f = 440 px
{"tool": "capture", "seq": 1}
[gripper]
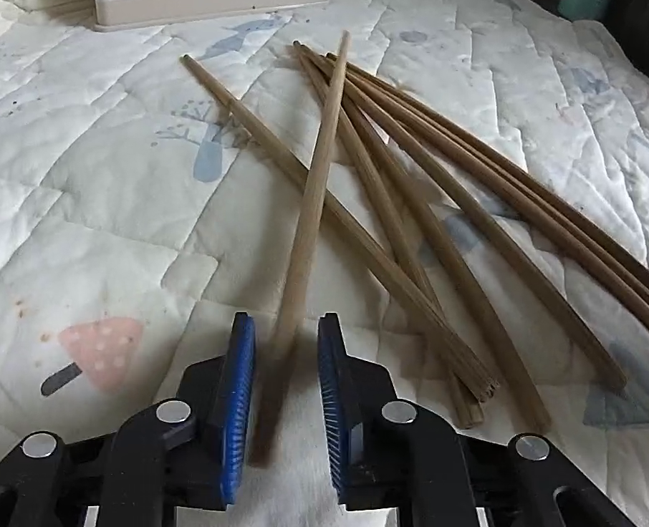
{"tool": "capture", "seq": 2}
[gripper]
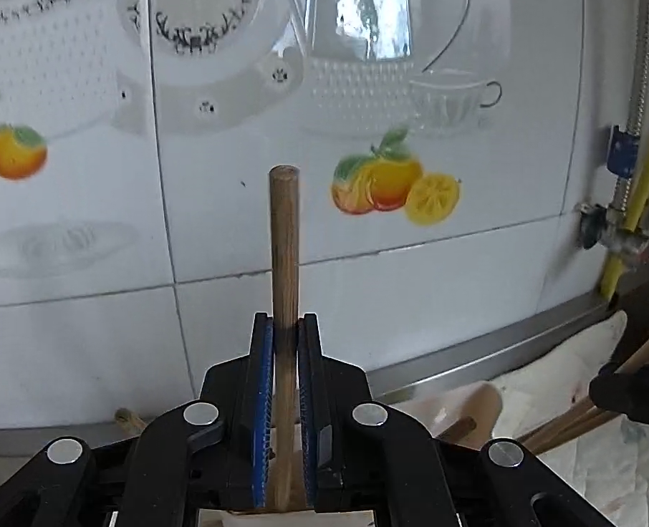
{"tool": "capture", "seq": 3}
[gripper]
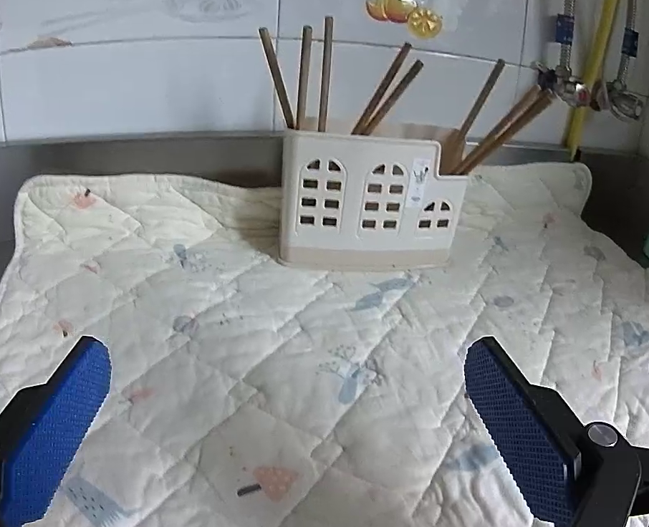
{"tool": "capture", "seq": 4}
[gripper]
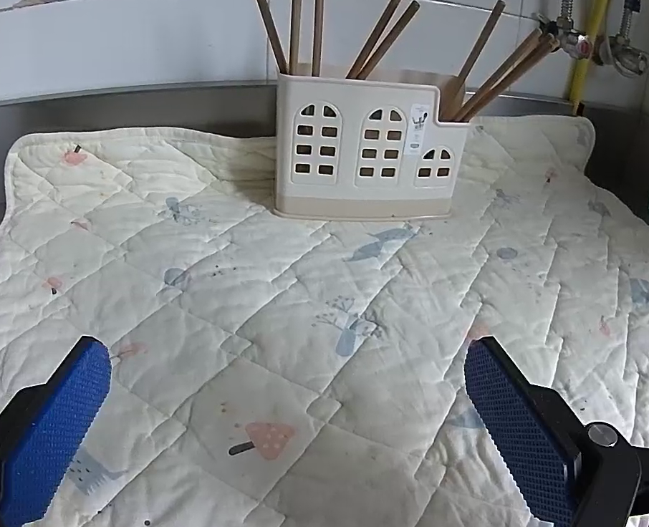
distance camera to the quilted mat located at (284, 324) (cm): 31.2
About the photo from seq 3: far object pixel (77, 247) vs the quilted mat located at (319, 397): pixel (77, 247)
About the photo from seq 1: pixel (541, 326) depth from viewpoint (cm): 15.0
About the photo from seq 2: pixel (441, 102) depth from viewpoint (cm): 26.4
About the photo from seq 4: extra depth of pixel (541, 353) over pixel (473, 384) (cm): 18.9
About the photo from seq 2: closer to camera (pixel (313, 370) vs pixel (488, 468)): pixel (488, 468)
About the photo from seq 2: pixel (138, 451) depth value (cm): 6.8
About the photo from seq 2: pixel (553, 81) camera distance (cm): 29.4
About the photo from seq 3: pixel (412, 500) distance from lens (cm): 23.7
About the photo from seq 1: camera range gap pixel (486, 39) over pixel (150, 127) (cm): 13.1
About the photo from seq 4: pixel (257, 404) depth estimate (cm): 25.4
